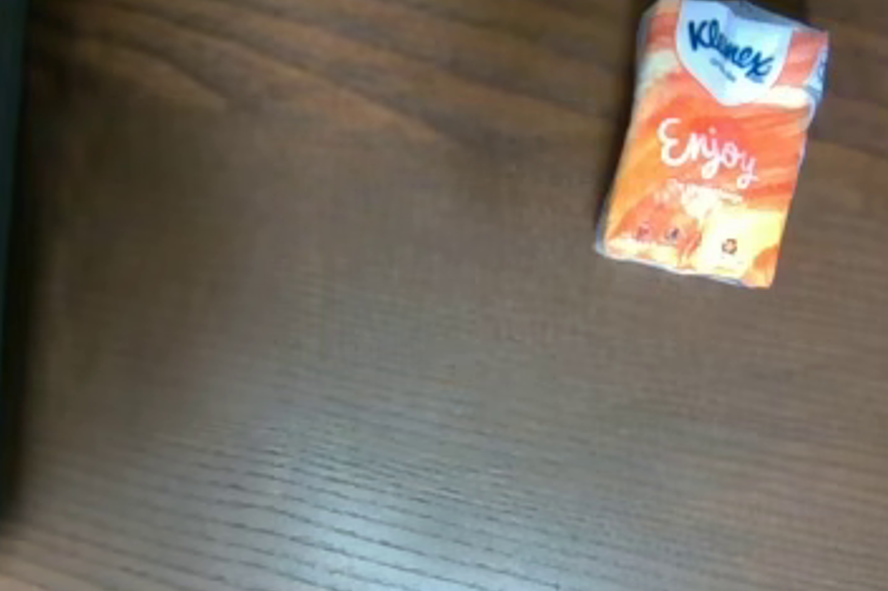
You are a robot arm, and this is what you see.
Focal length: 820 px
* **the orange packet real width:** 49 mm
* **camera depth of the orange packet:** 227 mm
